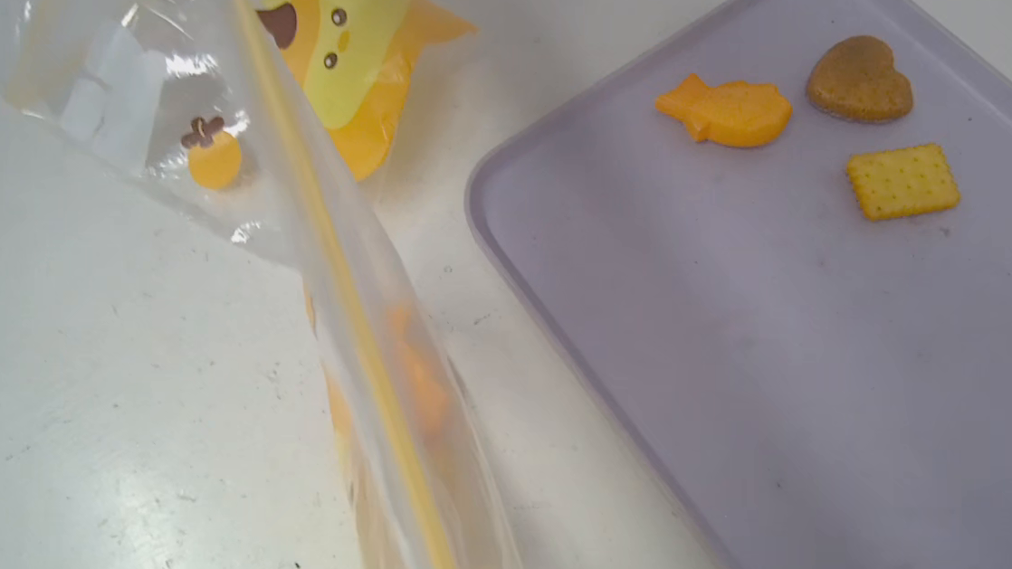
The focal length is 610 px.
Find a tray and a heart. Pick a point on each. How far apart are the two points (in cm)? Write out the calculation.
Tray: pixel (999, 546), depth ≈ 25.6 cm
Heart: pixel (860, 90), depth ≈ 32.4 cm
Difference in the image plane ≈ 20.6 cm
Depth difference = 32.4 − 25.6 = 6.8 cm
Distance = √(difference in the image plane² + depth difference²) = √(20.6² + 6.8²) = 21.7 cm
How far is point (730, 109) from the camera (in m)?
0.318
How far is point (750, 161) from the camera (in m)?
0.327
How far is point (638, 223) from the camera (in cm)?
31.3
